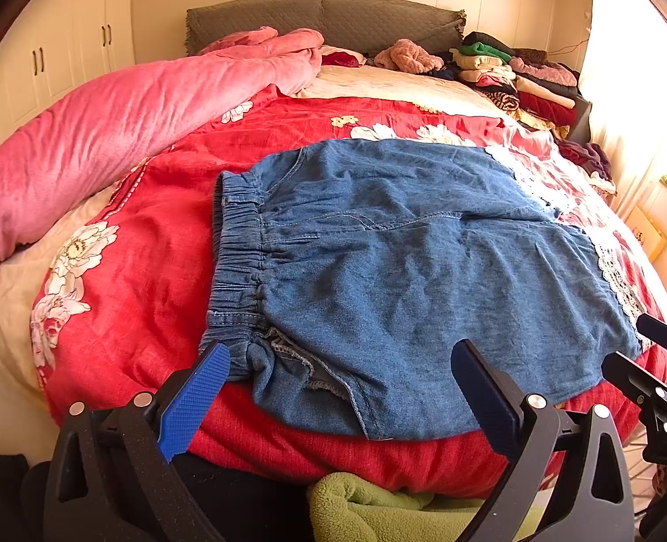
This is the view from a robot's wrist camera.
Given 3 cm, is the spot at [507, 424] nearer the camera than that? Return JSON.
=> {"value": false}
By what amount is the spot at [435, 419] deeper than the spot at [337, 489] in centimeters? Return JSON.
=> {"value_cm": 2.3}
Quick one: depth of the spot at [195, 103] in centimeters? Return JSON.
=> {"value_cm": 40.4}
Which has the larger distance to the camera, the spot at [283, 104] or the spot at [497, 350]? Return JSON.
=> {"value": "spot at [283, 104]"}
